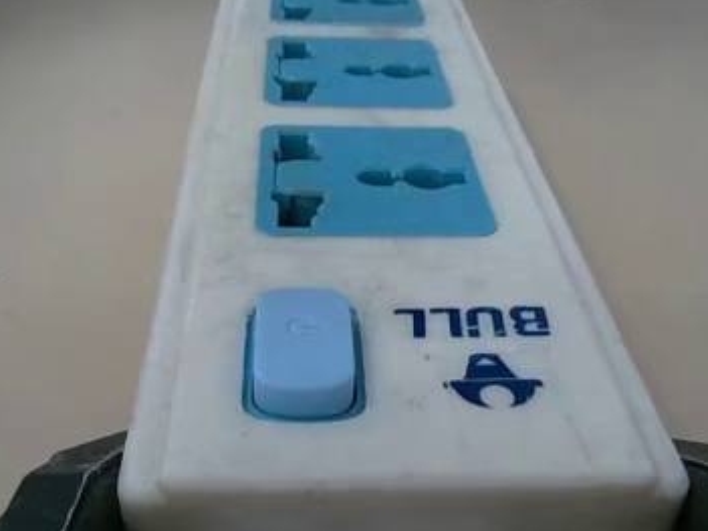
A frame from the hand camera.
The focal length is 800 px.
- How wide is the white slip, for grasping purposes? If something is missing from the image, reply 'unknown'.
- unknown
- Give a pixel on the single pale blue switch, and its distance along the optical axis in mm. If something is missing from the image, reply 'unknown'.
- (303, 356), 82 millimeters
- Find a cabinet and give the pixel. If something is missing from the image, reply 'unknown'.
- unknown
